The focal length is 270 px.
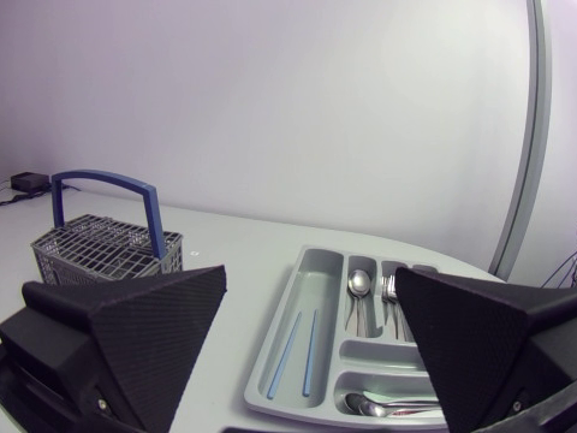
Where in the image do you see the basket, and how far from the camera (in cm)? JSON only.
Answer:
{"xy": [102, 241], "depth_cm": 32.2}

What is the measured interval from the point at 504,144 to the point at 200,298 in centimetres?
99.3

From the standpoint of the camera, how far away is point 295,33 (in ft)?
2.16

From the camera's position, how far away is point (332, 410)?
0.735ft

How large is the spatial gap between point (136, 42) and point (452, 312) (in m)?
1.06

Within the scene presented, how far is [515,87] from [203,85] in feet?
3.40

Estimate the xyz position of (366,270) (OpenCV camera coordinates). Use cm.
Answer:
(15.3, 10.8, 52.3)

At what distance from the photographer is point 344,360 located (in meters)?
0.32

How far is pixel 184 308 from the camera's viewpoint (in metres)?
0.07

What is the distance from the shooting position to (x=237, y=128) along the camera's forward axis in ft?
2.51

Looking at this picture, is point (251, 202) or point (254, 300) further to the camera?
point (251, 202)

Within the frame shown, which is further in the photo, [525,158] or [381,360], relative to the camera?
[525,158]

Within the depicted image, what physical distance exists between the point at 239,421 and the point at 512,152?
1.03m

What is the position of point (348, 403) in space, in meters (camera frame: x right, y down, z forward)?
(0.060, 0.208, 0.245)

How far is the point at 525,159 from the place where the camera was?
1.592 ft

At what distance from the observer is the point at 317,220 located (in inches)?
32.67

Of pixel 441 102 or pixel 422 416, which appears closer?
pixel 422 416

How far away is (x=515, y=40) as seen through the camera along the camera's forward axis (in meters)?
0.55

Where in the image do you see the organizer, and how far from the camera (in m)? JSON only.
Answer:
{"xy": [313, 348], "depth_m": 0.350}
